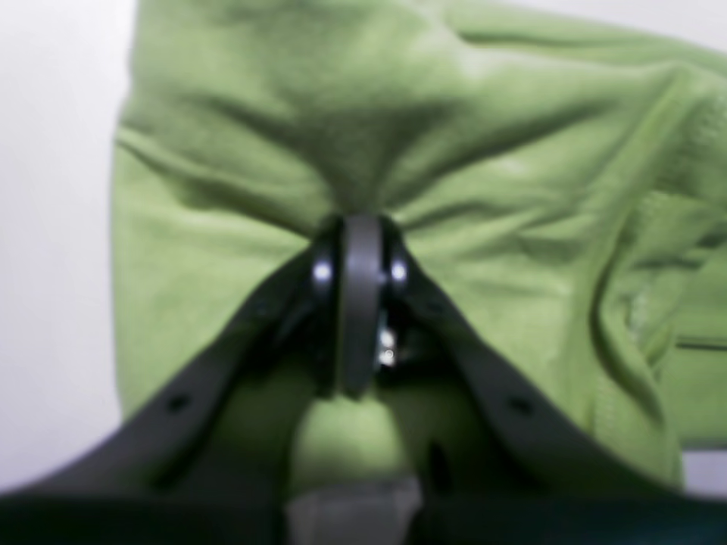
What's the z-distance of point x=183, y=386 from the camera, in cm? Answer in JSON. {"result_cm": 6.7}
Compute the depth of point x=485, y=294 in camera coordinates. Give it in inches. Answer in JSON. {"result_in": 4.9}
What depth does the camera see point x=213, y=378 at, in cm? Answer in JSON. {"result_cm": 6.8}
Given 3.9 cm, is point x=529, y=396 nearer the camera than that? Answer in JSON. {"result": false}
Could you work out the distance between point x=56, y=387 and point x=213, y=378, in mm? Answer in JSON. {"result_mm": 83}
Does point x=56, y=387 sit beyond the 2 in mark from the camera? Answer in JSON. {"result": true}
